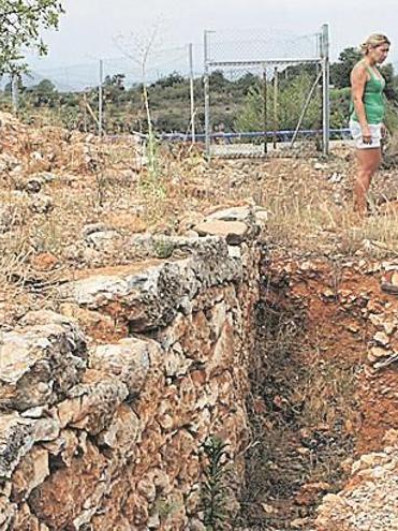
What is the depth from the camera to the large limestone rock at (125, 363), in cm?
418.4
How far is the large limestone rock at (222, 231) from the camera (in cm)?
612.9
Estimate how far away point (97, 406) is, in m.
3.807
